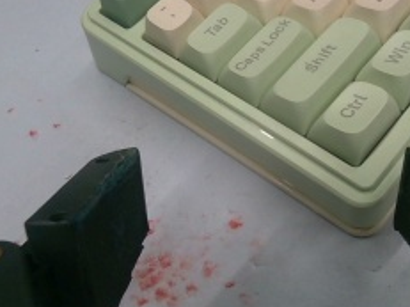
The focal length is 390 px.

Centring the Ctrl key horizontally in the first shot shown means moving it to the left.
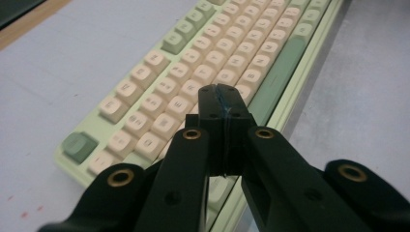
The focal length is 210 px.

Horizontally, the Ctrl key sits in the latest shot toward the left.
